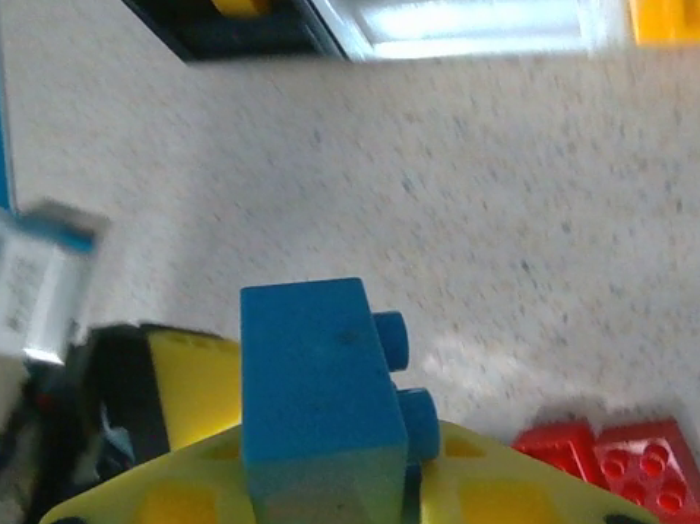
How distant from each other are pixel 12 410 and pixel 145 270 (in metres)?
0.288

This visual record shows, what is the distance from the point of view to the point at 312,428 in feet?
0.223

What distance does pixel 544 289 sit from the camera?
26.8cm

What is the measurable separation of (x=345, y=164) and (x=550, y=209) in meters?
0.115

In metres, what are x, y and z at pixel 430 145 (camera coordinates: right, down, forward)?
(0.040, -0.058, 0.285)

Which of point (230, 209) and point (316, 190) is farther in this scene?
point (230, 209)

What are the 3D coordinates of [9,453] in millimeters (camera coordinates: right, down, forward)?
(-102, 57, 169)

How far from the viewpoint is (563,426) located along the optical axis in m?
0.272

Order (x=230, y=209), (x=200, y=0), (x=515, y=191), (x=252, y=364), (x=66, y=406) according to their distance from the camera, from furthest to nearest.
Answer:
(x=230, y=209) → (x=200, y=0) → (x=515, y=191) → (x=66, y=406) → (x=252, y=364)

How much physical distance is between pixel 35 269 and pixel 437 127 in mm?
193

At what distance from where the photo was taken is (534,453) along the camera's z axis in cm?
26.6

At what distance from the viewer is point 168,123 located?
1.318 ft

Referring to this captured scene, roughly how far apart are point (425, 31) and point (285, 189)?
147 mm

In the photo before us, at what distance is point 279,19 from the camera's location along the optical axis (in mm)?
267

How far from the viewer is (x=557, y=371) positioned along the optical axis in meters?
0.274

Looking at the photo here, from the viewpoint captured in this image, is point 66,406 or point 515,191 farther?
point 515,191

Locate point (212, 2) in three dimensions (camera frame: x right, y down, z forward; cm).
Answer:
(-8.0, -15.1, 32.4)

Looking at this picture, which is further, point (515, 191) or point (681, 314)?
point (515, 191)

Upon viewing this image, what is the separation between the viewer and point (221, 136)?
14.68 inches

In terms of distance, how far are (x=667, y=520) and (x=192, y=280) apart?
32.4cm

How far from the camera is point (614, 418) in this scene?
263mm

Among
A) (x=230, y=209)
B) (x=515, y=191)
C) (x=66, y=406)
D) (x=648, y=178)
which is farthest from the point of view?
(x=230, y=209)
